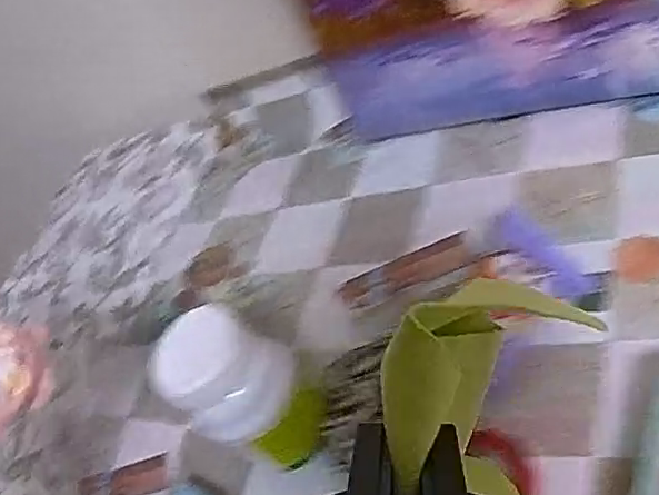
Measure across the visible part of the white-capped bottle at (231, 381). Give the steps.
Physical size: about 7.1 cm
Endpoints: (161, 336), (281, 414)
Size in pixels = sqrt((281 - 161)^2 + (414 - 336)^2) = 143 px
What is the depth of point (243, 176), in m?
0.585
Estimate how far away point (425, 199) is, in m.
0.453
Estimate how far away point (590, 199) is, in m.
0.386
